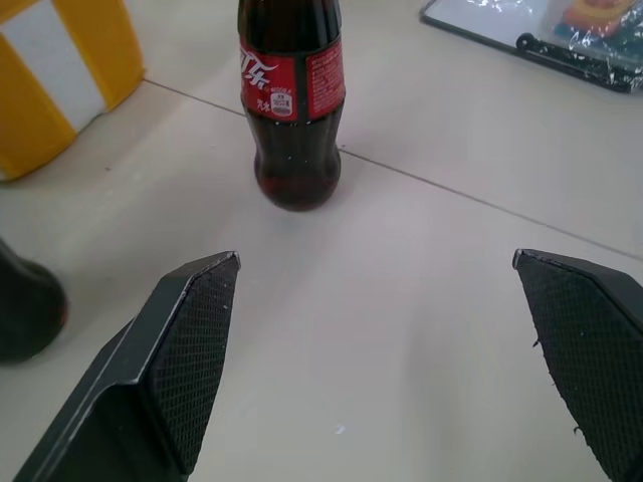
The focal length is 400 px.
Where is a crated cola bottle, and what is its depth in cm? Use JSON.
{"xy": [293, 92], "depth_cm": 19.8}
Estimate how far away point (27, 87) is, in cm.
25.2
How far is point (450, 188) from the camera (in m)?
0.294
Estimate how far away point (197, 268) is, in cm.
8.4
